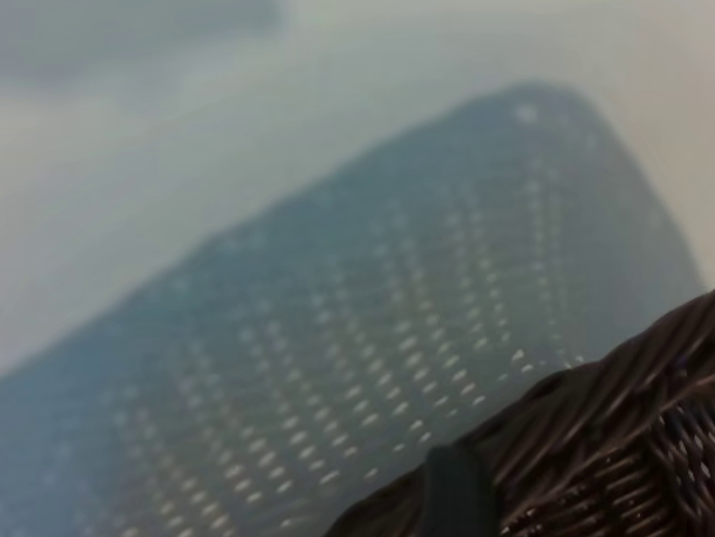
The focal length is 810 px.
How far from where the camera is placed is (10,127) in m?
0.134

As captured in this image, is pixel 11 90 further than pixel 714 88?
No

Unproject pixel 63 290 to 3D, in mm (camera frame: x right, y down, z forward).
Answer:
(-51, 4, 140)

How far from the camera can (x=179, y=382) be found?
0.151 m

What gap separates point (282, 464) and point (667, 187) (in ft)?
0.335

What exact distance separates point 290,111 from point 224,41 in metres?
0.017

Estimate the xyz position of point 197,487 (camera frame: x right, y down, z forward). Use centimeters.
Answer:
(-3.0, 4.1, 15.5)

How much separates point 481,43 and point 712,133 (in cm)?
5.9

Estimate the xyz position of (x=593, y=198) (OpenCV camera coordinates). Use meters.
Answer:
(0.051, -0.015, 0.174)

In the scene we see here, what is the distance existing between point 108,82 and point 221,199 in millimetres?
28

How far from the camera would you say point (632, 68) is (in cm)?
17.2

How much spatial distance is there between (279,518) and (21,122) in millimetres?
88

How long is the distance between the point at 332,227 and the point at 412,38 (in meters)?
0.039

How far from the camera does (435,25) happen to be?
154 millimetres

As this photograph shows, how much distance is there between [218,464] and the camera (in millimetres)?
156

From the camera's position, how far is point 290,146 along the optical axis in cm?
14.9

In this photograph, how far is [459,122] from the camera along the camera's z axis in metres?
0.161

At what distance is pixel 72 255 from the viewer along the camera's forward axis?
140 millimetres

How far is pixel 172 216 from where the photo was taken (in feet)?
0.472
